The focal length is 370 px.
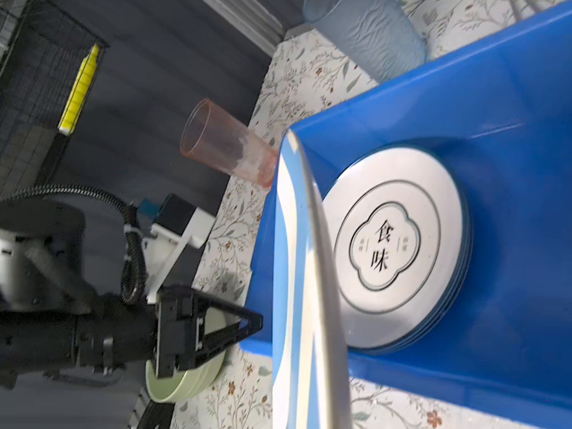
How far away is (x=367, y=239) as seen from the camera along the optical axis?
1.260 ft

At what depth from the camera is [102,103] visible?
710 millimetres

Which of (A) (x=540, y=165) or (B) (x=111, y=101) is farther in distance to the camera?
(B) (x=111, y=101)

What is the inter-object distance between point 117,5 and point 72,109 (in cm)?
25.6

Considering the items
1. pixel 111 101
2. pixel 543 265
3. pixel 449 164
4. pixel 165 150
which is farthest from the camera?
pixel 165 150

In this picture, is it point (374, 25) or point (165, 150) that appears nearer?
point (374, 25)

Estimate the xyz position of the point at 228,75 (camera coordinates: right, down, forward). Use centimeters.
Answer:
(-10.7, -26.2, 82.4)

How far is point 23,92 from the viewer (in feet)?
2.101

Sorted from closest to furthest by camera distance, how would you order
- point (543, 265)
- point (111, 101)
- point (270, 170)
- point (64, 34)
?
1. point (543, 265)
2. point (270, 170)
3. point (64, 34)
4. point (111, 101)

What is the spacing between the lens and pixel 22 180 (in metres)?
0.540

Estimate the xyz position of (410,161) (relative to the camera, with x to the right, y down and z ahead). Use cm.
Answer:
(12.4, -4.8, 35.7)

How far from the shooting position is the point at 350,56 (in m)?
0.427

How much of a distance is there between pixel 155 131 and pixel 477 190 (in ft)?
1.984

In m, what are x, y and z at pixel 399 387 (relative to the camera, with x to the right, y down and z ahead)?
(0.080, 0.114, 0.242)

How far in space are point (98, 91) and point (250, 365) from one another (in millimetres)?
499

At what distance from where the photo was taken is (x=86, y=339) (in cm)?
32.4

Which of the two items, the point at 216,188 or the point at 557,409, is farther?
the point at 216,188

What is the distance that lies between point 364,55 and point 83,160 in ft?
1.675

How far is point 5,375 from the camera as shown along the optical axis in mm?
314

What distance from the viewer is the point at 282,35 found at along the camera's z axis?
33.33 inches

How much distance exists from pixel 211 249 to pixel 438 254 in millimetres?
503

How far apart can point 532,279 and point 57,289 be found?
359 mm

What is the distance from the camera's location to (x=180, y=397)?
53.8 centimetres
